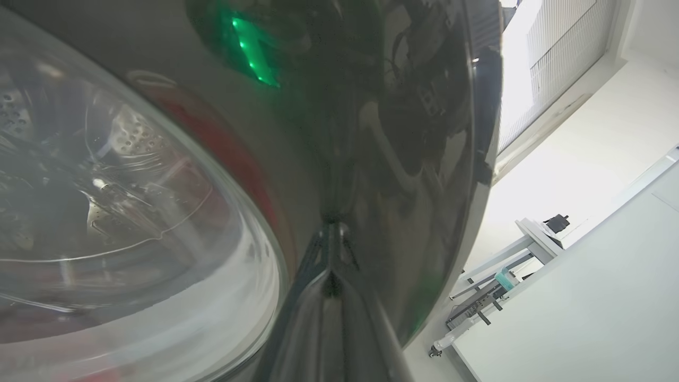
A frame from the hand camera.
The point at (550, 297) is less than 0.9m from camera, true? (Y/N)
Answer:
N
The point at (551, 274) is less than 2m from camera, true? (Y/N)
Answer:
Y
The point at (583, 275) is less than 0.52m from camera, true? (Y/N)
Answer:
N
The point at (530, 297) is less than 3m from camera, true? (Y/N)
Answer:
Y
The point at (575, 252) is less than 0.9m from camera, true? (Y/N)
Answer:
N
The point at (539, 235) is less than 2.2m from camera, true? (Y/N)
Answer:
Y
